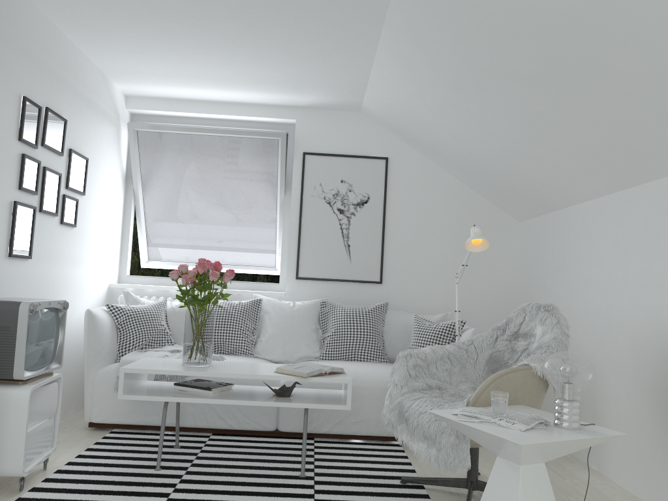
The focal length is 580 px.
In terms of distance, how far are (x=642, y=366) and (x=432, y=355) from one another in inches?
42.2

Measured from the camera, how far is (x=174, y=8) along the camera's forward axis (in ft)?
10.6

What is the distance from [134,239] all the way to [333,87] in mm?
5804

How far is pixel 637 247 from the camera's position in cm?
309

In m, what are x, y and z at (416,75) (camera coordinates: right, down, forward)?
(0.52, -1.09, 3.61)

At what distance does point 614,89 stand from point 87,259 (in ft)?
11.6

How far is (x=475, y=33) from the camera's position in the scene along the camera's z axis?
2789mm

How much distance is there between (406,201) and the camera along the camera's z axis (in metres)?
4.89

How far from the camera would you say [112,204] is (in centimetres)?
466

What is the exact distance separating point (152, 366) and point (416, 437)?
144 cm

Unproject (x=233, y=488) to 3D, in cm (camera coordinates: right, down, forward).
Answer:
(-48, 114, 277)

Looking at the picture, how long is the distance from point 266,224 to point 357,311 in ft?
4.31

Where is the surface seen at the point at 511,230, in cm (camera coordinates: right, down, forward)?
(151, -17, 491)

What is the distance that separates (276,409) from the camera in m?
3.71

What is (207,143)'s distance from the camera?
482 cm

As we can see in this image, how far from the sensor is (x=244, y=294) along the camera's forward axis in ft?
15.7

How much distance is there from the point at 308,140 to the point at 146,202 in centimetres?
152

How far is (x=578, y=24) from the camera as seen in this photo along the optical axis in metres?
2.28

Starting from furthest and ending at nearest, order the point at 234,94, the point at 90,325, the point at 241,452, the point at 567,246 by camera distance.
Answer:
the point at 234,94 → the point at 567,246 → the point at 90,325 → the point at 241,452

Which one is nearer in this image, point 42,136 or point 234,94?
point 42,136

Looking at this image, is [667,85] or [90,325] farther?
[90,325]

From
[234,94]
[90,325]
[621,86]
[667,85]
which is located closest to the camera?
[667,85]

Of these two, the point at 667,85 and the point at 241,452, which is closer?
the point at 667,85
